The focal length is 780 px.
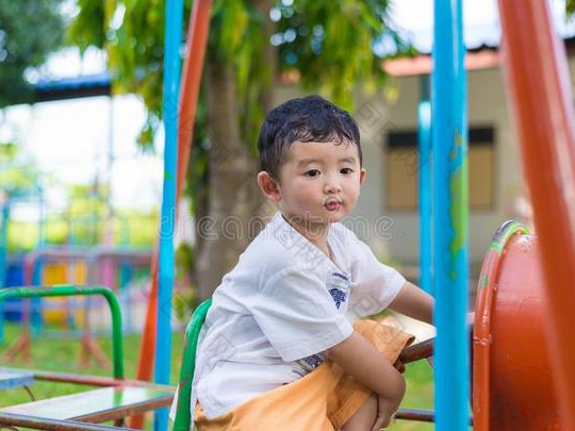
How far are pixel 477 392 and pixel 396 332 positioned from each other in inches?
9.0

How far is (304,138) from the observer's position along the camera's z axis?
131 centimetres

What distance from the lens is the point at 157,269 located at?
7.05 feet

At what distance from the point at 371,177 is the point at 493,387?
26.2 feet

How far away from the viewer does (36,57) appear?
9210 millimetres

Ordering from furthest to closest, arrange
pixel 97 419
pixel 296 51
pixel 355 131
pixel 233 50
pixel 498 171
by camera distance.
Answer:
1. pixel 498 171
2. pixel 296 51
3. pixel 233 50
4. pixel 97 419
5. pixel 355 131

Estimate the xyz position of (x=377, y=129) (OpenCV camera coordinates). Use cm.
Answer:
(105, -101, 911)

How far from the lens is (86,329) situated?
5022mm

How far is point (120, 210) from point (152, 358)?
799 cm

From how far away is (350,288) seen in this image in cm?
150

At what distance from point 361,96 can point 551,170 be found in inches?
321

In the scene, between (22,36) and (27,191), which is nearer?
(27,191)

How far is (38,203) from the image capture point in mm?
6705

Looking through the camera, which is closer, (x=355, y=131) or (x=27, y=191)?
(x=355, y=131)

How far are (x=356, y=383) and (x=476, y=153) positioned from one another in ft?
25.8

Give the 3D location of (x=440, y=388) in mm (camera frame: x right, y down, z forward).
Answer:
(180, 205, 918)

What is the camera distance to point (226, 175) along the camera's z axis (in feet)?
15.3

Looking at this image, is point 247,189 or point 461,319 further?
point 247,189

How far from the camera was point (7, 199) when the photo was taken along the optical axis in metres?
6.98

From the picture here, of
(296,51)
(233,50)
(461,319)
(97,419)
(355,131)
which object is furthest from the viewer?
(296,51)

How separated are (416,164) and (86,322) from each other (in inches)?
162

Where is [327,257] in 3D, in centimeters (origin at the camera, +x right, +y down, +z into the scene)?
(7, 7, 140)

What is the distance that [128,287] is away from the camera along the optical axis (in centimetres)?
787
